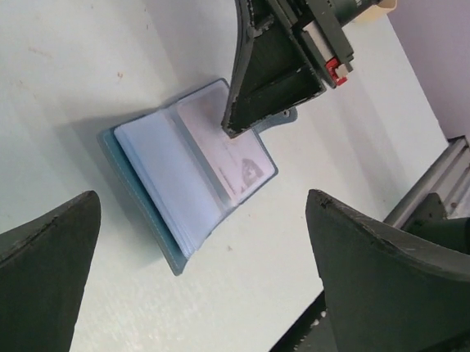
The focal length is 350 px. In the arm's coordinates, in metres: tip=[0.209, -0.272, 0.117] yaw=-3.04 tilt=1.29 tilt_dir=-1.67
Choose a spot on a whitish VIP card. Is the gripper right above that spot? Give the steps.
Whitish VIP card: at (237, 157)
Going straight down, the gripper lands at: (112, 231)
Gap right in the picture ≈ 0.097 m
Gap up in the picture ≈ 0.066 m
Picture right, in the arm's axes = (cos(yaw), sin(yaw)) = (cos(-3.04), sin(-3.04)) = (-0.995, -0.101)
Picture up, in the arm's axes = (-sin(yaw), cos(yaw)) = (0.101, -0.995)
Move = gap right × picture right + gap up × picture up = 0.097 × (-0.995, -0.101) + 0.066 × (0.101, -0.995) = (-0.090, -0.075) m
Goal = tip + move = (0.209, -0.272) + (-0.090, -0.075) = (0.119, -0.347) m
Length of the move = √((-0.090)² + (-0.075)²) = 0.117 m
Lined up (within 0.02 m)? 0.117 ≥ 0.02, so no
